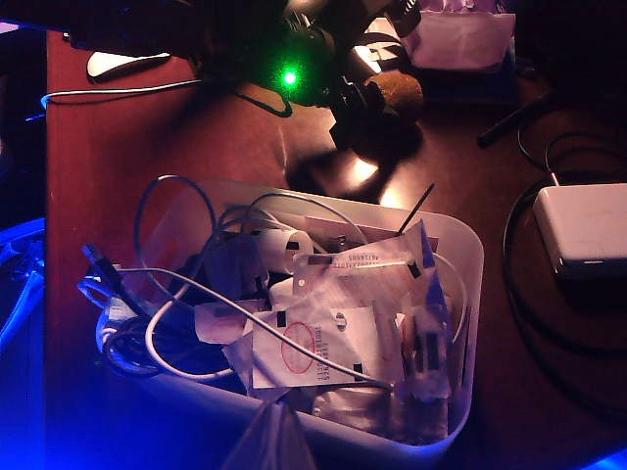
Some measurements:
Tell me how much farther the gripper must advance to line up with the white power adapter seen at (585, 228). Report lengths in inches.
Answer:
About 9.7 in.
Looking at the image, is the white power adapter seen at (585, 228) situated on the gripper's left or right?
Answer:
That's right.
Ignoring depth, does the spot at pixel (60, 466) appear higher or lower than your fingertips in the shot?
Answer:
The spot at pixel (60, 466) is lower in the shot.
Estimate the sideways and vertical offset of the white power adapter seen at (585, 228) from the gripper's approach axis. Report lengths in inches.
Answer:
You'd move 8.4 in right and 3.9 in down.
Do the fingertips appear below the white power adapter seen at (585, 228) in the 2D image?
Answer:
Yes.
